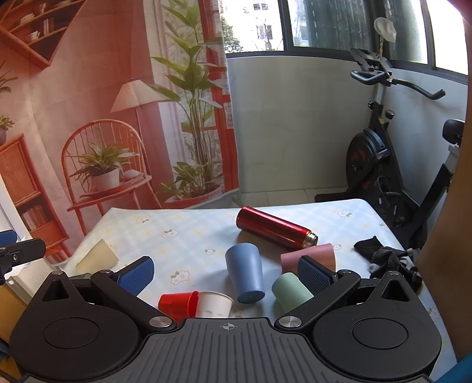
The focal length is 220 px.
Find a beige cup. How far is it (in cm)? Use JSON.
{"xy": [97, 257], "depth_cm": 46.3}
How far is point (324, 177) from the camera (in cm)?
158.8
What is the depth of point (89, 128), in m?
0.791
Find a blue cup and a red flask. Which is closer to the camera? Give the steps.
Blue cup: at (246, 272), depth ≈ 40.1 cm
Red flask: at (275, 227), depth ≈ 51.1 cm
Comparison: 40.1 < 51.1
Closer: blue cup
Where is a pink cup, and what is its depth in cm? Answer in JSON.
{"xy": [320, 254], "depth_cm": 39.8}
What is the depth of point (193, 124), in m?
1.062
